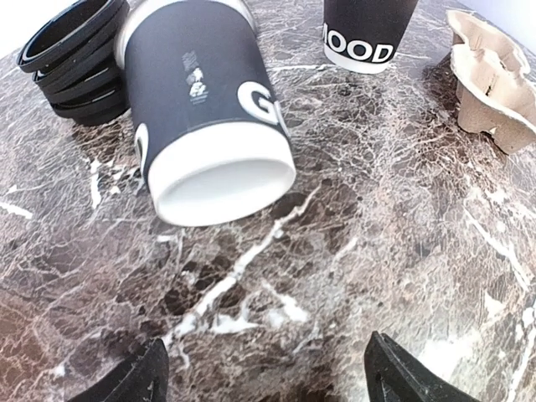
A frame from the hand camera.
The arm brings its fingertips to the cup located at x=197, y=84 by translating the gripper 1 inch to the left, 3 inches up and 2 inches forward.
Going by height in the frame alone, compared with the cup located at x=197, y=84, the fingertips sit lower.
